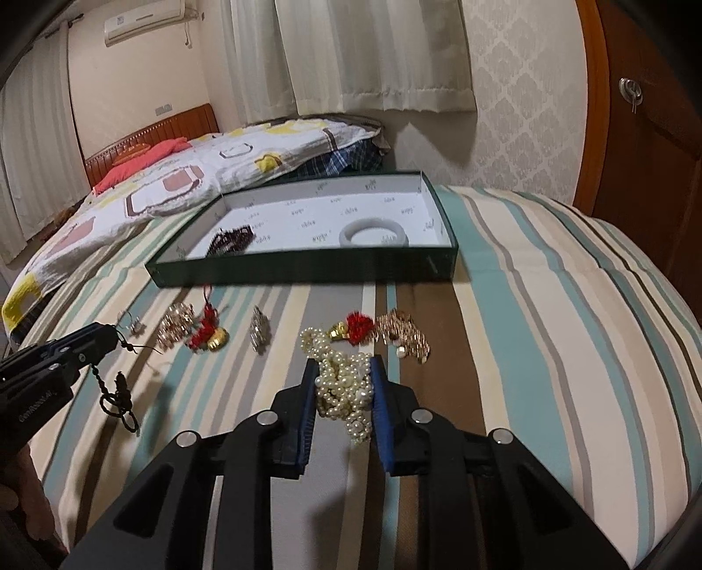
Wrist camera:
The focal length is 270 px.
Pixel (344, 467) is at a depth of 12 cm.
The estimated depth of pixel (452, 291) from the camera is 21 cm.
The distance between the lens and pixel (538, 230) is 27 cm.
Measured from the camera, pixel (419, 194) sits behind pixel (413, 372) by 19 cm.
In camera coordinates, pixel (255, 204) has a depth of 40 cm.
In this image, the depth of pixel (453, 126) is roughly 66 cm.
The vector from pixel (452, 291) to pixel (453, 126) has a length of 74 cm.
